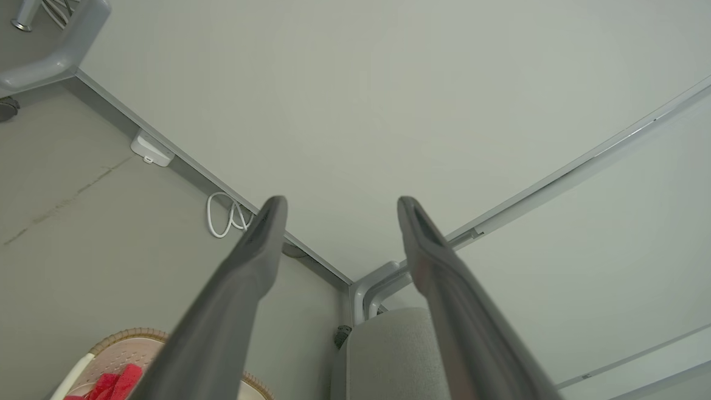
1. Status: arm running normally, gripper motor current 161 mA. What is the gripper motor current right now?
161 mA
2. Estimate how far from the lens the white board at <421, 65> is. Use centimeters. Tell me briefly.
Roughly 62.2cm.
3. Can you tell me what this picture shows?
Two grey gripper fingers reach over large pale panels with grey frames, with a grey floor, a white cable and a basket holding red cloth nearby.
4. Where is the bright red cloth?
The red cloth is in the basket at the bottom left, on the floor.
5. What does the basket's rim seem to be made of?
It looks like a woven material, such as wicker or a plastic imitation of it.
